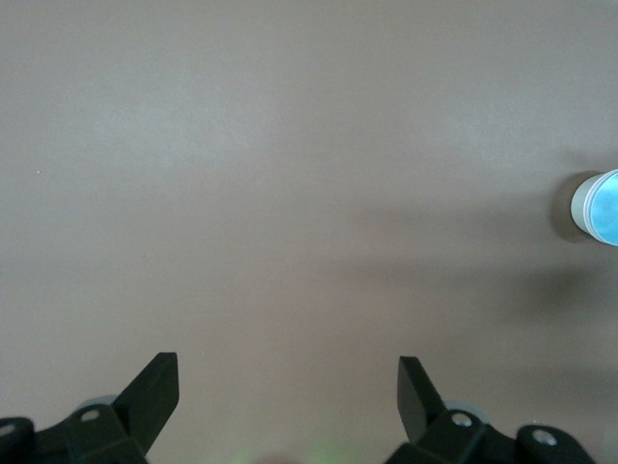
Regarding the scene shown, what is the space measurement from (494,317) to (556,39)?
45.5cm

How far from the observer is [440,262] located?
626 mm

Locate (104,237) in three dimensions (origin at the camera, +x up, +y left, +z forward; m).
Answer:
(-0.002, 0.336, 0.604)

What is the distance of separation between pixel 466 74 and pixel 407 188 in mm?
195

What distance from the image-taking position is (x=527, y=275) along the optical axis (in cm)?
63.4

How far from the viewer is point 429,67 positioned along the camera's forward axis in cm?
57.5

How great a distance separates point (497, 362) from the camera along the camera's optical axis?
0.658 m

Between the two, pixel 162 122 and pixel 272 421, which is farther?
pixel 272 421

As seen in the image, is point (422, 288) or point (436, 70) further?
point (422, 288)

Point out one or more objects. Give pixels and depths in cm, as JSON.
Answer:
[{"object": "blue bowl", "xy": [603, 207], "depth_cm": 56.2}]

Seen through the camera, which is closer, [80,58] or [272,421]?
[80,58]

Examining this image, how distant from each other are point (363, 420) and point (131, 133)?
2.041 ft

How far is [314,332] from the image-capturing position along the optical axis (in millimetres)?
640

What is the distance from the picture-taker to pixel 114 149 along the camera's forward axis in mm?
582

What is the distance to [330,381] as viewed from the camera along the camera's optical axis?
0.656 meters

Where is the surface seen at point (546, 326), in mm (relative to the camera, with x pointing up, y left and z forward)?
(-158, -410, 650)

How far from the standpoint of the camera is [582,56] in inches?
22.76

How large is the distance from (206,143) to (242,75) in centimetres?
11.7
